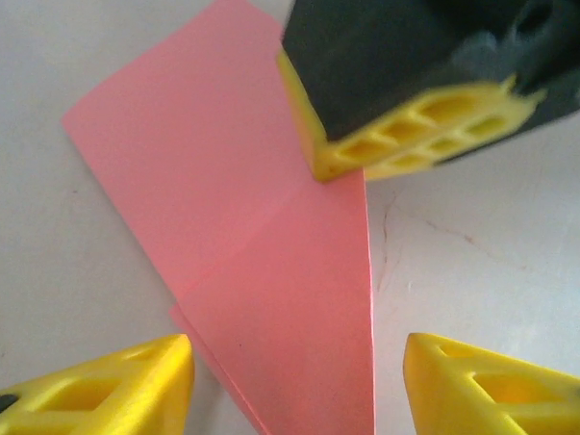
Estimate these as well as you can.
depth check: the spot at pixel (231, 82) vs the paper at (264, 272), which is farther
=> spot at pixel (231, 82)
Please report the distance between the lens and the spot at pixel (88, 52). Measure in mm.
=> 187
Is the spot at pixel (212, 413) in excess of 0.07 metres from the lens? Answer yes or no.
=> yes
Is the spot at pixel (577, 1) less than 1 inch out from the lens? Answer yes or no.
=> no
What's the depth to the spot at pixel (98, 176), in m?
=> 0.162
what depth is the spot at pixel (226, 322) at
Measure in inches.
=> 5.5
